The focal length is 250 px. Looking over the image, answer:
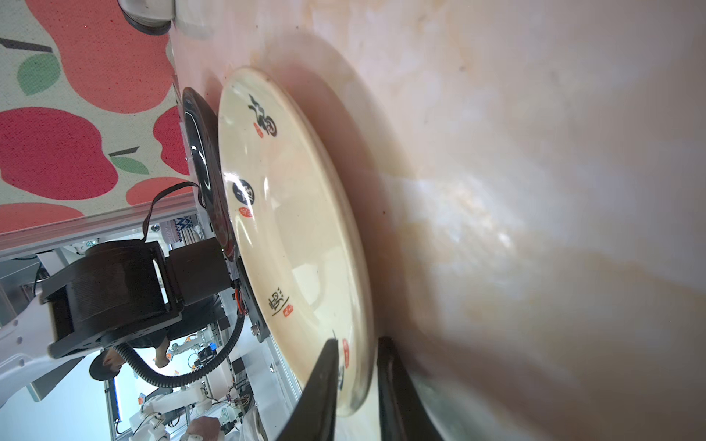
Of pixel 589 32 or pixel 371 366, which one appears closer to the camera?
pixel 589 32

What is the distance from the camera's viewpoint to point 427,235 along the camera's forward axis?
2.59 inches

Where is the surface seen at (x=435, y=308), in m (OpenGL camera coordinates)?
(0.022, -0.026, -0.071)

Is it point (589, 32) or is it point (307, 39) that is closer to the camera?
point (589, 32)

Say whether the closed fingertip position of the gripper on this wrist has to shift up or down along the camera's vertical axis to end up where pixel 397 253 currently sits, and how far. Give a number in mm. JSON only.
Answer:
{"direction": "up", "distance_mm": 38}

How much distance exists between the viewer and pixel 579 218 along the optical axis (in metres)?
0.04

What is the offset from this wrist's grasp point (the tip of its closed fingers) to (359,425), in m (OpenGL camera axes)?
(0.003, -0.060, -0.041)

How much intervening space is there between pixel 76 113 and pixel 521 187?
1.938 ft

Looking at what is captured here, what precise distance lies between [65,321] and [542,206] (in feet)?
1.08

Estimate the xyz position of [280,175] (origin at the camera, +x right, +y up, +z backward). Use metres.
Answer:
(-0.040, 0.017, -0.128)

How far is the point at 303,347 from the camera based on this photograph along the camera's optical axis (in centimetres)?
14.6

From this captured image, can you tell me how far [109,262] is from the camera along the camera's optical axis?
0.23 meters

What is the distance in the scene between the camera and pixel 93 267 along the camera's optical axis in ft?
0.72

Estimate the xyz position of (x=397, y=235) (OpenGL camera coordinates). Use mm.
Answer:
(12, -7, -75)

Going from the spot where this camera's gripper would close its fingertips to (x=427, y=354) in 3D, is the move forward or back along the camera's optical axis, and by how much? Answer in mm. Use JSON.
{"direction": "back", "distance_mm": 17}

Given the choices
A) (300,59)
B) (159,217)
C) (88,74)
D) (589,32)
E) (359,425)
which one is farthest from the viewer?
(159,217)

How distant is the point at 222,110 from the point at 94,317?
21.7 cm

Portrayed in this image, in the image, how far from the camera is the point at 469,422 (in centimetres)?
7.1

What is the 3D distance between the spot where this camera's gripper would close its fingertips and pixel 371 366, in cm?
2.2

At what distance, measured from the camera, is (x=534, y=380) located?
0.174ft

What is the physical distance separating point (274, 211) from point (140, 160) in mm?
518

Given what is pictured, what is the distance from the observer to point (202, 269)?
275 mm

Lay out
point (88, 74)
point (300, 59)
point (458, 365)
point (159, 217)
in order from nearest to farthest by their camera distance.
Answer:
point (458, 365) → point (300, 59) → point (88, 74) → point (159, 217)

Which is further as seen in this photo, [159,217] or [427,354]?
[159,217]

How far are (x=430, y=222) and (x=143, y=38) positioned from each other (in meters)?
0.51

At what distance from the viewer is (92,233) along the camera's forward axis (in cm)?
51.3

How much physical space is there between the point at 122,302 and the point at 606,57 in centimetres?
32.1
